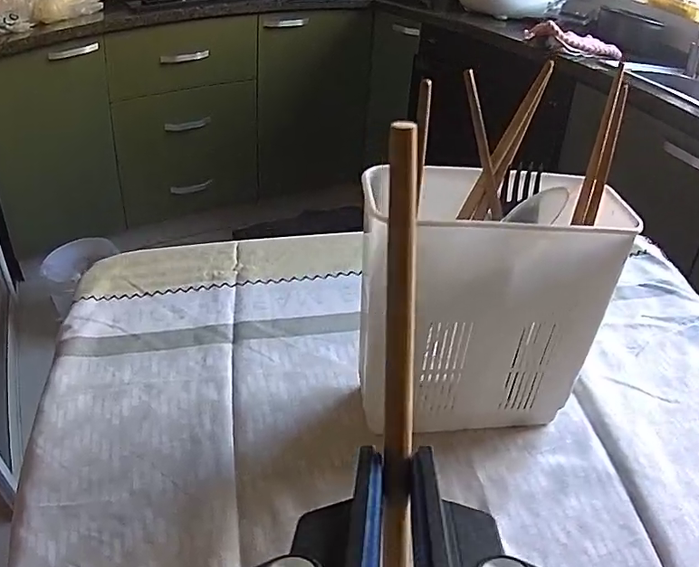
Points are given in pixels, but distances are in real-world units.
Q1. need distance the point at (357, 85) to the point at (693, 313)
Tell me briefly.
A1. Looks like 1.58 metres.

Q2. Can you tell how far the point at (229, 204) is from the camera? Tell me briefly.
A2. I'd estimate 1.90 metres.

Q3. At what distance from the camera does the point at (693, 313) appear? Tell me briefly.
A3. The camera is 0.47 metres from the point at (693, 313).

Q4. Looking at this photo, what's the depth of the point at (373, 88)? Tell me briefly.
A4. 1.83 metres or so.

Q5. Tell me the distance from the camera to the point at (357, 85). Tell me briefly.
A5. The point at (357, 85) sits about 1.85 metres away.

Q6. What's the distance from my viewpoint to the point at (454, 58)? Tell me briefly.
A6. The point at (454, 58) sits about 1.40 metres away.

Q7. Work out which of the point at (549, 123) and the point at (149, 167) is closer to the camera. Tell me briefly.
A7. Going with the point at (549, 123).

